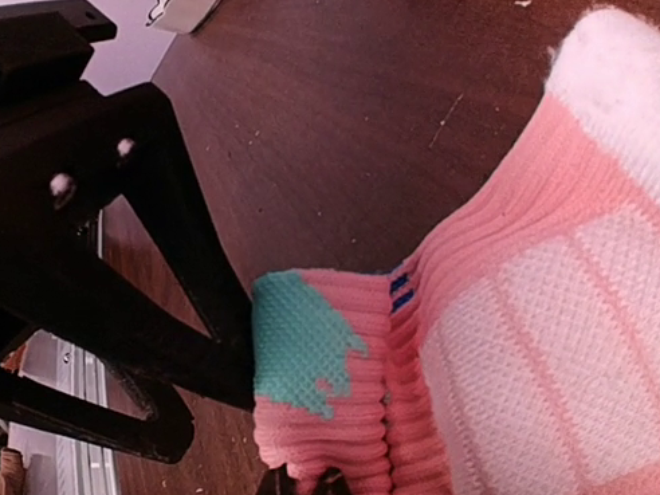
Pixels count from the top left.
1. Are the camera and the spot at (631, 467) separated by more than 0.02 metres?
yes
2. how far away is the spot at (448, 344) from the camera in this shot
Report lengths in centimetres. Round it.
about 8 centimetres
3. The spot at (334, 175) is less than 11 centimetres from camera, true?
no
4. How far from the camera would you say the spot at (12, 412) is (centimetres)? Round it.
about 9 centimetres
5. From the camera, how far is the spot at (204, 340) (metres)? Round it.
about 0.09 metres
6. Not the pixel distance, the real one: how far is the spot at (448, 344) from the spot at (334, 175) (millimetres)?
about 87 millimetres
